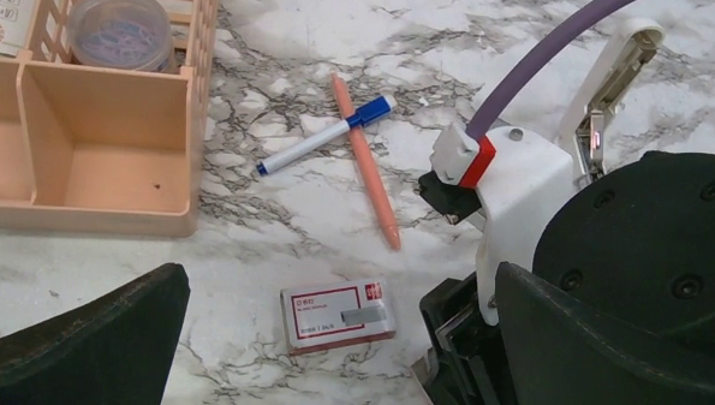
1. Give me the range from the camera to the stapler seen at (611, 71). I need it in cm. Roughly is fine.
I'd say 35 cm.
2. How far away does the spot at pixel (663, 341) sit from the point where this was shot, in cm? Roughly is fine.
9 cm from the camera.
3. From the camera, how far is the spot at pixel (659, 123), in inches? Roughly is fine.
I'd estimate 18 in.
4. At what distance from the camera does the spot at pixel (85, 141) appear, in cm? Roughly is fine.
34 cm, roughly.
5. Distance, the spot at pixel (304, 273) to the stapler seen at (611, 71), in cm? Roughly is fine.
Estimated: 25 cm.
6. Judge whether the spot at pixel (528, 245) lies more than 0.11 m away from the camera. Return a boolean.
true
